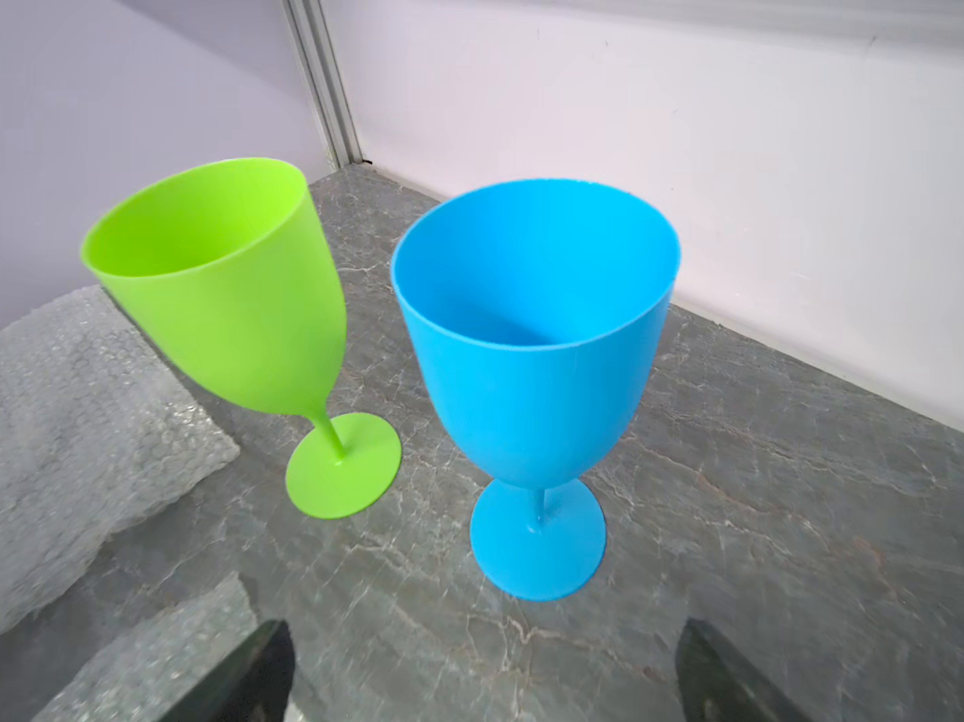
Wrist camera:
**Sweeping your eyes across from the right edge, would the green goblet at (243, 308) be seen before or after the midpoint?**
after

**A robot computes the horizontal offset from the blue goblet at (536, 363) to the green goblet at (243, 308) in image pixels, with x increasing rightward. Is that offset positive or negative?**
negative

